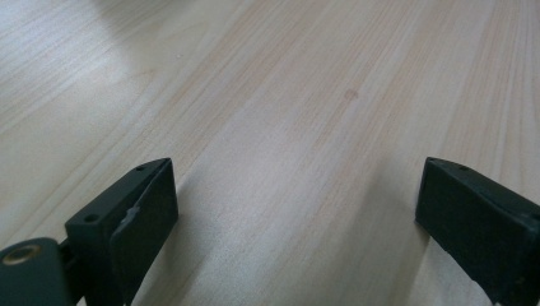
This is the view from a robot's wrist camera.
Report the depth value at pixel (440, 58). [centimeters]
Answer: Roughly 14 centimeters.
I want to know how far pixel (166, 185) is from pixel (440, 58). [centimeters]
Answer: ~14 centimeters
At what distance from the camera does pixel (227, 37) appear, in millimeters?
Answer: It's about 146 millimeters away.
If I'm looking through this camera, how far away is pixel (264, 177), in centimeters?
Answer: Estimated at 11 centimeters.
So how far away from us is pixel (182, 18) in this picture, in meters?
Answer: About 0.15 meters.
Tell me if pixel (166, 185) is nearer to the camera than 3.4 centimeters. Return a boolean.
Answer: False
